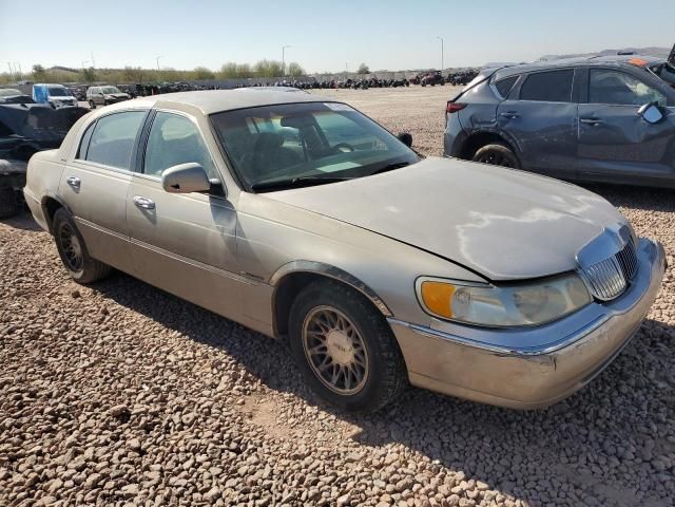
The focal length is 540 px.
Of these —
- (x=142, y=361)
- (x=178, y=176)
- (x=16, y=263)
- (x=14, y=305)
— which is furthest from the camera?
(x=16, y=263)

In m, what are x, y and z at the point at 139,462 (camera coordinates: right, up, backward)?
(-0.95, -1.00, -2.59)

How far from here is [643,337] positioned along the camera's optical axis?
3410 millimetres

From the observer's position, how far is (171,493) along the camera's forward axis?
2.39 m

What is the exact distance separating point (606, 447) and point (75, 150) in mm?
4288

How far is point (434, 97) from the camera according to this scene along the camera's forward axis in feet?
107

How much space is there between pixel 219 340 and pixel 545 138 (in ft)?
15.6

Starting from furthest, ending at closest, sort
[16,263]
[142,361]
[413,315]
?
[16,263]
[142,361]
[413,315]

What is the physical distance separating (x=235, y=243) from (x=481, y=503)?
1.77 meters

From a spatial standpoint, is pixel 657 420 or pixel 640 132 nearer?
pixel 657 420

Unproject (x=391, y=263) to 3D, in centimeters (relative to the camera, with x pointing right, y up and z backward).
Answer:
(24, -5, -243)

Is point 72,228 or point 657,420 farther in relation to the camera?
point 72,228

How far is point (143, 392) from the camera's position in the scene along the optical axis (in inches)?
124

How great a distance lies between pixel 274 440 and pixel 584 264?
67.5 inches

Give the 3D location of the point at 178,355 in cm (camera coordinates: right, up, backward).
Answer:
(-105, -67, -357)

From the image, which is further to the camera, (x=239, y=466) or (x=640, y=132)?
(x=640, y=132)

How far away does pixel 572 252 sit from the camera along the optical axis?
97.8 inches

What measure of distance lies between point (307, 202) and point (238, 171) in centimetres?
55

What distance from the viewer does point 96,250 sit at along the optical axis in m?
4.25

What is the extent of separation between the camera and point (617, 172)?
6070 mm

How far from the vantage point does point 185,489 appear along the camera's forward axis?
7.93ft

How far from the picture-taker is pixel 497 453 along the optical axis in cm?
252

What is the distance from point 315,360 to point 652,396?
1790mm
